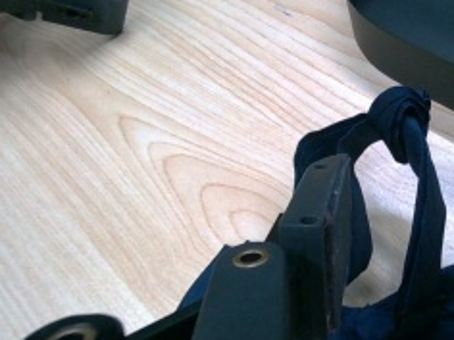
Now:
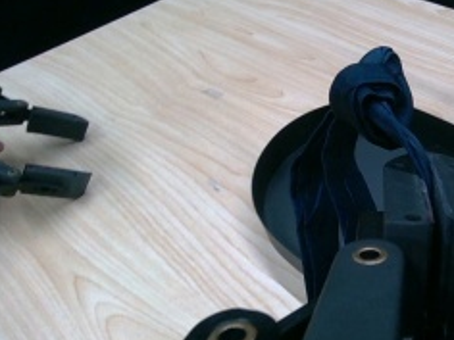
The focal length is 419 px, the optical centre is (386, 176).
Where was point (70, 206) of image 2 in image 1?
[106, 46]
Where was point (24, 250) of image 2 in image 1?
[56, 94]
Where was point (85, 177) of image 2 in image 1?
[121, 4]
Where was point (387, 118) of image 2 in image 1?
moved
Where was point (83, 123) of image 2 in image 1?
out of view
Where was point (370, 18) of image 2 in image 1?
out of view
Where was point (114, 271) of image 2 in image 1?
[167, 108]
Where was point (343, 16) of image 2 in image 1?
out of view
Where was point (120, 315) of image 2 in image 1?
[180, 155]
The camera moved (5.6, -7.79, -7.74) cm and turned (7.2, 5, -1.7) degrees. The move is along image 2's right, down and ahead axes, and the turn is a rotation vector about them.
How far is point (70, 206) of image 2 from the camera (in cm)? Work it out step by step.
Match in image 1: (106, 46)
Lens distortion: small
Without the rotation = (106, 46) rotated by (-7.2, -5, 1.7) degrees = (64, 87)
Parallax in y = 87 - 206 = -119 px
Pixels from centre = 87 - 176 = -89 px
Depth = (focal length * move down - pixels from centre * move ahead) / parallax = (419 * (-7.79) - (-89) * (-7.74)) / (-119) = (-3264.01 - 688.86) / (-119) = -3952.87 / (-119) = 33.2 cm
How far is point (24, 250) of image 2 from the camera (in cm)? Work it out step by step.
Match in image 1: (56, 94)
Lens distortion: too large to triangulate
Estimated depth ≈ 29.9 cm
